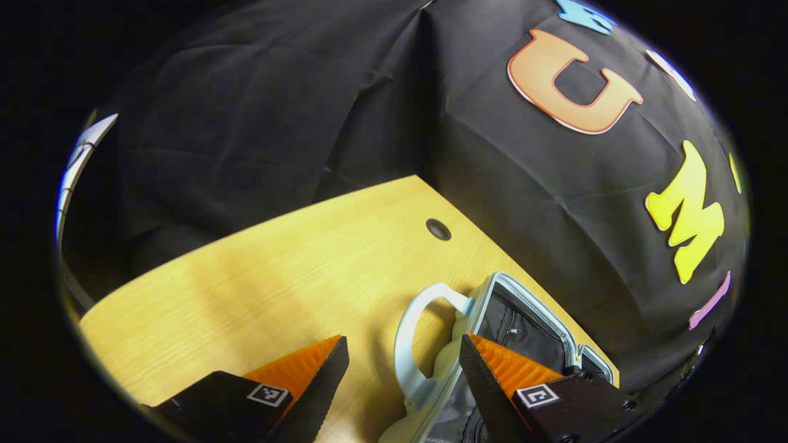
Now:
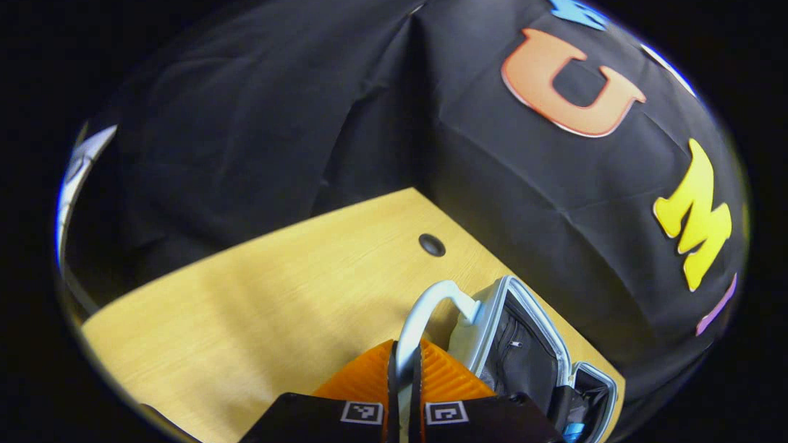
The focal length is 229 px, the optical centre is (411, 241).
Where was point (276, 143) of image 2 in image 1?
[281, 130]
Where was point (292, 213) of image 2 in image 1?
[294, 201]
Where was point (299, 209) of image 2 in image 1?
[301, 197]
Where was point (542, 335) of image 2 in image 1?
[542, 321]
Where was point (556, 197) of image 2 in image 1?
[554, 188]
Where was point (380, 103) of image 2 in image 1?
[386, 93]
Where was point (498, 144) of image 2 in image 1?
[501, 137]
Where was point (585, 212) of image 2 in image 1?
[582, 203]
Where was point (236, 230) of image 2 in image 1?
[236, 218]
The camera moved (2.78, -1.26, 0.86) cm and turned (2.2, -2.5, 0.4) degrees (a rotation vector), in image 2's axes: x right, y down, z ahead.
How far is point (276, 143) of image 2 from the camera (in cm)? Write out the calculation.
Match in image 1: (281, 130)
Lens distortion: too large to triangulate
Depth by eye ~ 37.5 cm
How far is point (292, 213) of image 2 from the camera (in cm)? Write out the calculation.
Match in image 1: (294, 201)
Lens distortion: too large to triangulate
Depth by eye ~ 51.6 cm
